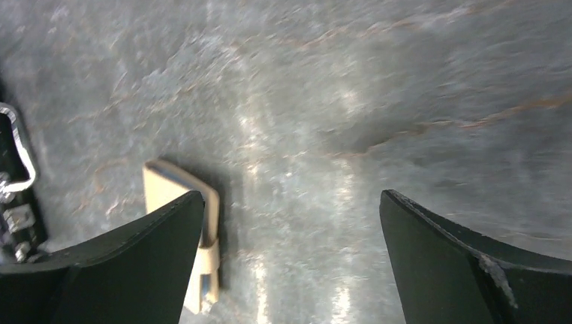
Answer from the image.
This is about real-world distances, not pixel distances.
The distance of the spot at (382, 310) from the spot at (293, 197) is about 8.6cm.
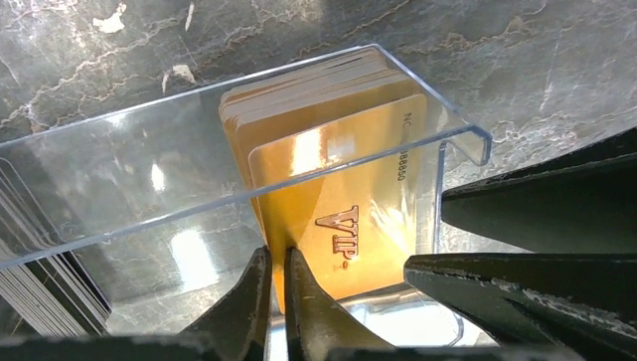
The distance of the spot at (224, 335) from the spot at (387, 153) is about 7.4cm.
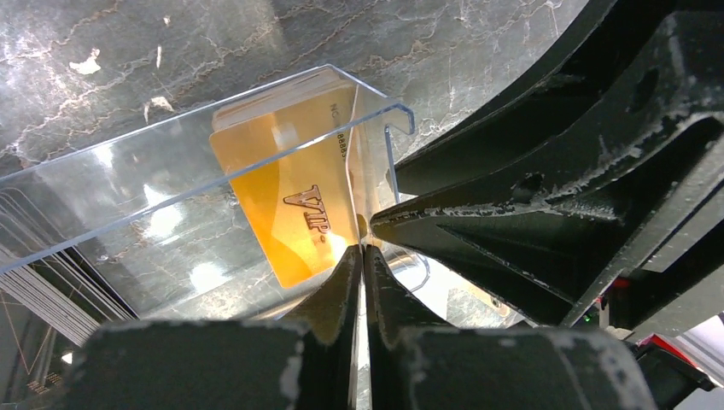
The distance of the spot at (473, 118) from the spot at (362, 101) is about 4.2cm.
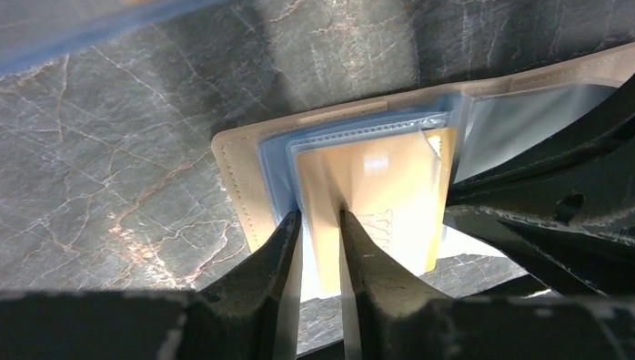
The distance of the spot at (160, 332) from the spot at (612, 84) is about 17.1cm.
